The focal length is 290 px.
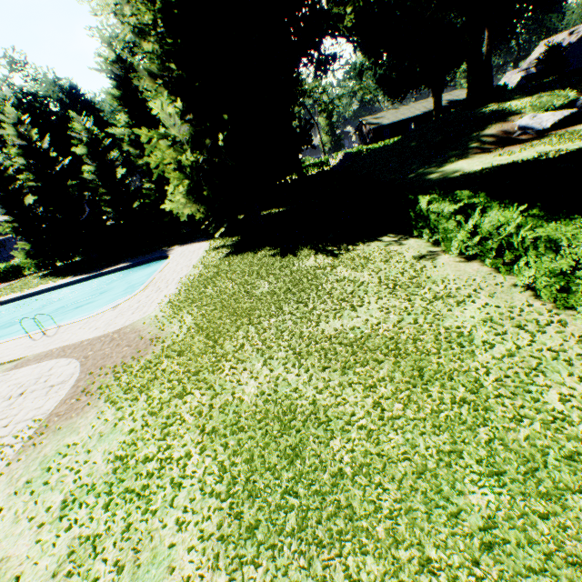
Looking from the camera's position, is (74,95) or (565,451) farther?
(74,95)

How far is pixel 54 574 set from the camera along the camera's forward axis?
13.7ft

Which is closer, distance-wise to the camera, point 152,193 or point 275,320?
point 275,320

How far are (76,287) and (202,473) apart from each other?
80.8 feet

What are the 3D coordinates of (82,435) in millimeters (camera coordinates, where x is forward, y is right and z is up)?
(6688, -4796, -3312)

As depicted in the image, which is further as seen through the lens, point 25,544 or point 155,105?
point 155,105

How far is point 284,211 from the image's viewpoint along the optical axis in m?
25.8

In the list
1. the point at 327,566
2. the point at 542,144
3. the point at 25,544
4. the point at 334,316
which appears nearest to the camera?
the point at 327,566

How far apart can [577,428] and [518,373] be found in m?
1.17

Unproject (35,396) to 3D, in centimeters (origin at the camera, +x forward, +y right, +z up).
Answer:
(879, -770, -317)

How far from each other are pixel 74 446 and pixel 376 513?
6506 millimetres

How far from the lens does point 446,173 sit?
63.0ft

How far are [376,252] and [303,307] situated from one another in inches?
176

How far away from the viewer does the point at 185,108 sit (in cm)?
1686

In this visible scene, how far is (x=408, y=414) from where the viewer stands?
4.97 metres

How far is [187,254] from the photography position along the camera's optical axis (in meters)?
20.8

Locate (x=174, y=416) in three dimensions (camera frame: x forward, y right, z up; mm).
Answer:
(6398, -2569, -2749)

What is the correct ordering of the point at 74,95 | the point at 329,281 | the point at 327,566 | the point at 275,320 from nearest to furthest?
the point at 327,566
the point at 275,320
the point at 329,281
the point at 74,95

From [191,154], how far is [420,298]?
1509 cm

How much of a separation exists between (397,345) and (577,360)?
117 inches

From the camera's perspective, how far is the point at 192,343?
905 centimetres

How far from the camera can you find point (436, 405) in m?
4.94

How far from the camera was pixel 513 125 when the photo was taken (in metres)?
22.3
